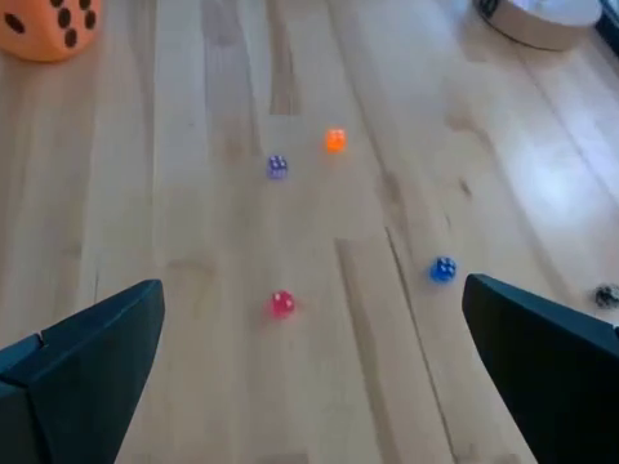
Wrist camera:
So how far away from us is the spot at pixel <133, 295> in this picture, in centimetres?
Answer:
9.0 centimetres
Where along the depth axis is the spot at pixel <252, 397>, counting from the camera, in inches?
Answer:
9.9 inches
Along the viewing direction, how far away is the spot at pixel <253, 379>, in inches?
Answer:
10.1 inches
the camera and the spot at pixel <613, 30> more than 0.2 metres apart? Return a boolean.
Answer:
true
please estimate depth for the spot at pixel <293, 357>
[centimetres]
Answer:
26.8 centimetres
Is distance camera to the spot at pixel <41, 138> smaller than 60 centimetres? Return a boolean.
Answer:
true
